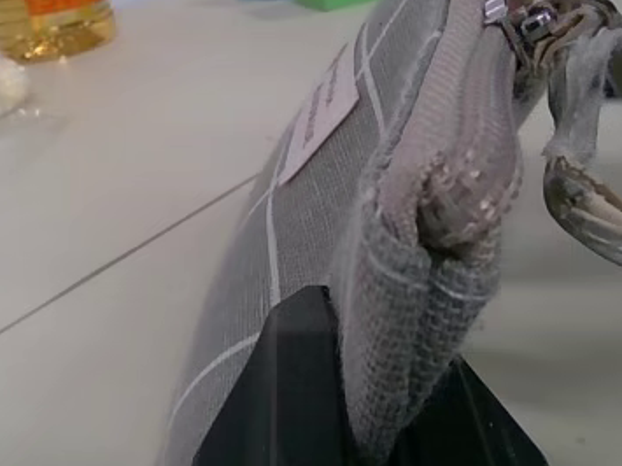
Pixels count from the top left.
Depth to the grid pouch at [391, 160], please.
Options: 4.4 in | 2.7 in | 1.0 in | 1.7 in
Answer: 2.7 in
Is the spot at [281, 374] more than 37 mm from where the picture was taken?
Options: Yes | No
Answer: Yes
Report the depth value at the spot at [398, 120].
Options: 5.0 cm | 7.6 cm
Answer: 7.6 cm
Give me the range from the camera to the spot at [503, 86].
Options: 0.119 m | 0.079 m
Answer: 0.079 m
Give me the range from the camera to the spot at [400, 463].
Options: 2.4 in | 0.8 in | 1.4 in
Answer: 2.4 in
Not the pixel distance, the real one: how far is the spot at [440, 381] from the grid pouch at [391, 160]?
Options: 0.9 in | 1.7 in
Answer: 0.9 in
